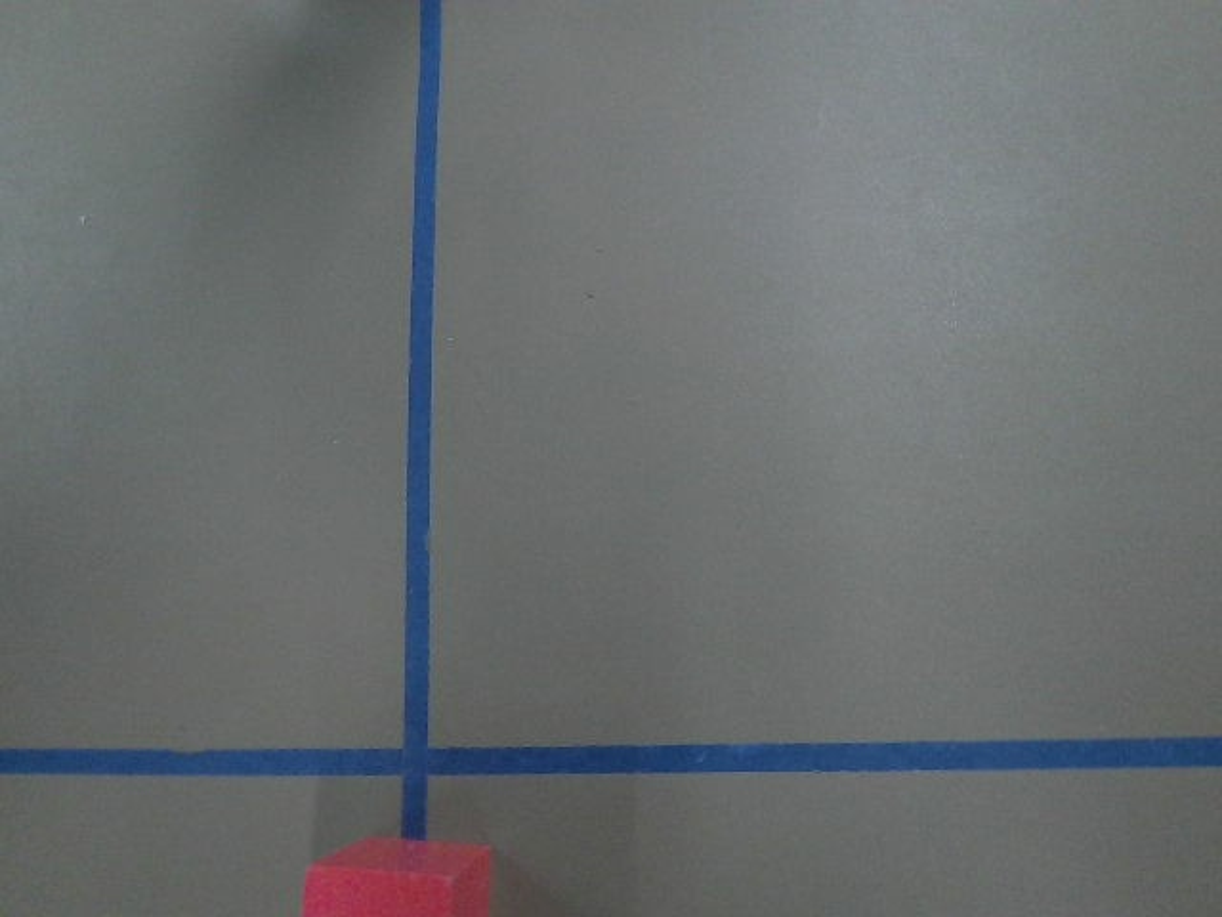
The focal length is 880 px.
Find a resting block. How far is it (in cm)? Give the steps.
Location: (384, 877)
Edges: (308, 876), (489, 876)
Apparent size = 489 − 308 = 181 px
Real size ≈ 6.3 cm
Depth = focal length × real size ÷ apparent size = 880 × 6.3 ÷ 181 = 30.6 cm
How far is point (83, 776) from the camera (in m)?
0.358
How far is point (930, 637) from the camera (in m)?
0.323
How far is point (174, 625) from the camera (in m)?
0.366
